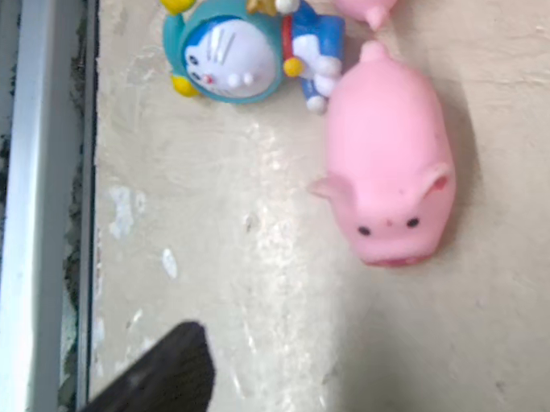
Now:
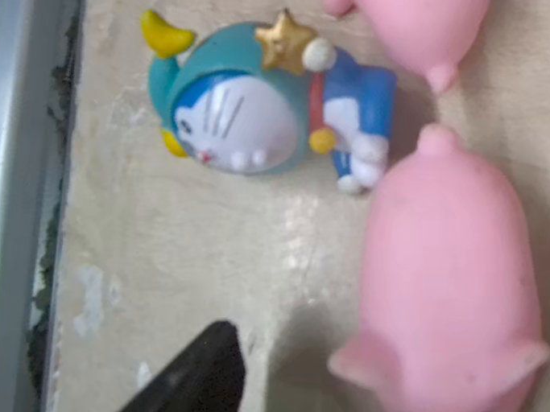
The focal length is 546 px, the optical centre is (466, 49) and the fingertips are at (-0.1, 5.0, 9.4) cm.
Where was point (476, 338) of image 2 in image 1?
[404, 168]
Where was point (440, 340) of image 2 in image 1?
[380, 172]
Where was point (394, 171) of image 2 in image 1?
[344, 77]
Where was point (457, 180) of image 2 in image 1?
[388, 74]
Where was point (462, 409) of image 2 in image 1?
[397, 213]
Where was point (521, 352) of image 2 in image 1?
[434, 169]
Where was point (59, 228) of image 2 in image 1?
[92, 165]
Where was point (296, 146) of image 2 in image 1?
[274, 73]
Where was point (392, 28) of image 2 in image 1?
out of view
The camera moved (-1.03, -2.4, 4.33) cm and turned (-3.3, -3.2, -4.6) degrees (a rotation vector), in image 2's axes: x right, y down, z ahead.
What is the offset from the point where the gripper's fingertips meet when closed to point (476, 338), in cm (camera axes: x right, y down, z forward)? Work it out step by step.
Match in image 1: (404, 168)
Lens distortion: small
With the camera's turn undone = (404, 168) rotated by (3.3, 3.2, 4.6) degrees = (427, 131)
Shift in y = 131 − 338 = -207 px
Pixels from centre = 131 − 49 = 82 px
Depth = (focal length × move down − pixels from centre × move ahead) ÷ shift = (546 × (-2.4) − 82 × 4.33) ÷ (-207) = (-1310.4 − 355.06) ÷ (-207) = -1665.46 ÷ (-207) = 8.0 cm
Right of the camera ≈ 0.2 cm
Down from the camera ≈ 4.0 cm
From the fingertips = (right, down, depth) − fingertips = (0.2, 4.0, 8.0) − (-0.1, 5.0, 9.4) = (0.3, -1.0, -1.4) cm
If I closed now, would that point be between the fingertips? maybe
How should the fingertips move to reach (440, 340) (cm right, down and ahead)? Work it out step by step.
Match in image 1: (380, 172)
Lens distortion: small
With the camera's turn undone = (380, 172) rotated by (3.3, 3.2, 4.6) degrees = (404, 133)
Shift in y = 133 − 340 = -207 px
Pixels from centre = 133 − 49 = 84 px
Depth = (focal length × move down − pixels from centre × move ahead) ÷ shift = (546 × (-2.4) − 84 × 4.33) ÷ (-207) = (-1310.4 − 363.72) ÷ (-207) = -1674.12 ÷ (-207) = 8.1 cm
Right of the camera ≈ -0.4 cm
Down from the camera ≈ 4.0 cm
From the fingertips = (right, down, depth) − fingertips = (-0.4, 4.0, 8.1) − (-0.1, 5.0, 9.4) = (-0.3, -1.0, -1.3) cm
If I closed now, would that point be between the fingertips? maybe
